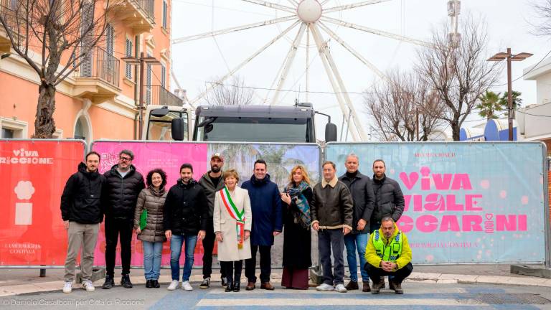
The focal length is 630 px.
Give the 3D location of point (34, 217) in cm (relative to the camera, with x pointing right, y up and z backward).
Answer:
(-370, -95, -970)

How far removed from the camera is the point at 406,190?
1005cm

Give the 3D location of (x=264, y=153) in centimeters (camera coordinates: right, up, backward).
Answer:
(-18, 3, -995)

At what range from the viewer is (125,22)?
25.8m

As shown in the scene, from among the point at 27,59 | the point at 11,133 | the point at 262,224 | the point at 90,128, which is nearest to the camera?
the point at 262,224

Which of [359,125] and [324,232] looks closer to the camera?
[324,232]

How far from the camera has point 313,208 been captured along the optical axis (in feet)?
29.1

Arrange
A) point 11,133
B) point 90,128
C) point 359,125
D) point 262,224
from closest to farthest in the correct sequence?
point 262,224 < point 11,133 < point 90,128 < point 359,125

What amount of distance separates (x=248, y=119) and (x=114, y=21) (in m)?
11.5

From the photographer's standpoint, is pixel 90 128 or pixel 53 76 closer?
pixel 53 76

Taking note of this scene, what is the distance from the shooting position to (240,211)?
8.71m

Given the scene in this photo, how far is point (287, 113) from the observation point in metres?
11.8

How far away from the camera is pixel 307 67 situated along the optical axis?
30.3 m

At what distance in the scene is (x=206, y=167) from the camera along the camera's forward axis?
991cm

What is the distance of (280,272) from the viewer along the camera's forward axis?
11.2m

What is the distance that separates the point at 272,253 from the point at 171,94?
22.4m

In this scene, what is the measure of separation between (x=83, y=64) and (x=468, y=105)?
1636cm

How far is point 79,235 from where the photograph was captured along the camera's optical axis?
8859 mm

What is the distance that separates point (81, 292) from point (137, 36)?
2113 cm

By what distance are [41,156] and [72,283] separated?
199cm

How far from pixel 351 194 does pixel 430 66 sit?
21401mm

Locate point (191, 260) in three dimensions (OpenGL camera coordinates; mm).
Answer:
(-1199, -1508, -9055)

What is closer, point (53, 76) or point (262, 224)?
point (262, 224)
